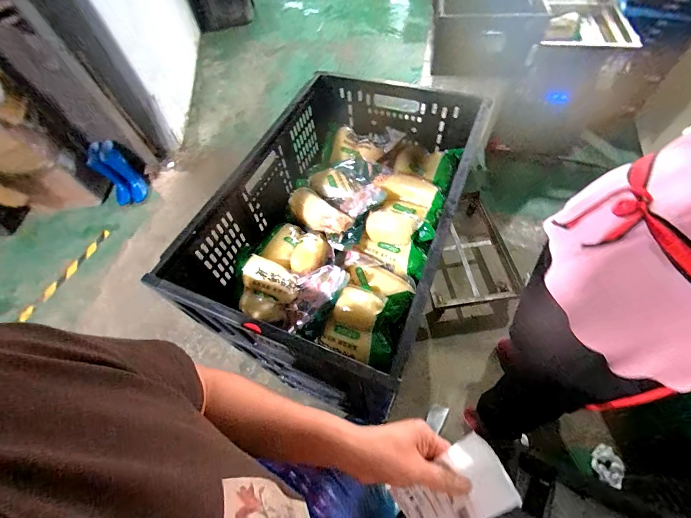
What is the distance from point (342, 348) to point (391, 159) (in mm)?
469

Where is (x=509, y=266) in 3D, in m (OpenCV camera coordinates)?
(0.764, 0.035, 1.444)

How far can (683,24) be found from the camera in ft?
4.800

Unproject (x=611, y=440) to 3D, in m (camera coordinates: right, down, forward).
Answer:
(0.952, 0.648, 1.109)

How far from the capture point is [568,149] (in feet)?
5.513

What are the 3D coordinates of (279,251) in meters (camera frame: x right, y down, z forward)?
(-0.142, -0.017, 0.667)

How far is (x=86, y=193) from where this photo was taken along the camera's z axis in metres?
2.025

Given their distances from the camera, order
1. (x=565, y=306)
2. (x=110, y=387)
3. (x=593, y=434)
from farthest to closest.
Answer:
(x=593, y=434) → (x=565, y=306) → (x=110, y=387)

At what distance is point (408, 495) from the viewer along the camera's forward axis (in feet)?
1.109

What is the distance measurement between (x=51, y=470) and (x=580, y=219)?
772 mm

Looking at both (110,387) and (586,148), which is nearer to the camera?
(110,387)

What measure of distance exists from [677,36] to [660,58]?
10.3 centimetres

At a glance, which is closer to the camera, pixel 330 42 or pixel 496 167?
pixel 496 167

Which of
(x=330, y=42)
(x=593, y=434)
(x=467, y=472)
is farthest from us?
(x=330, y=42)

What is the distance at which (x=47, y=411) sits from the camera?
0.162 m

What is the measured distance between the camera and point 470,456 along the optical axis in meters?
0.306

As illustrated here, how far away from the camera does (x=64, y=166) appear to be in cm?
180.5

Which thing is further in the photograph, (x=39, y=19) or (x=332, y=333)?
(x=39, y=19)

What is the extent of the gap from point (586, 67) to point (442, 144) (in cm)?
118.6

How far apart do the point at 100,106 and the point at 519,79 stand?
2268 millimetres

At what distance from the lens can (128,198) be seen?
2081 mm

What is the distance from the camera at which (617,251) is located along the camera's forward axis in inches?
20.22

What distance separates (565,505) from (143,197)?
2529 mm
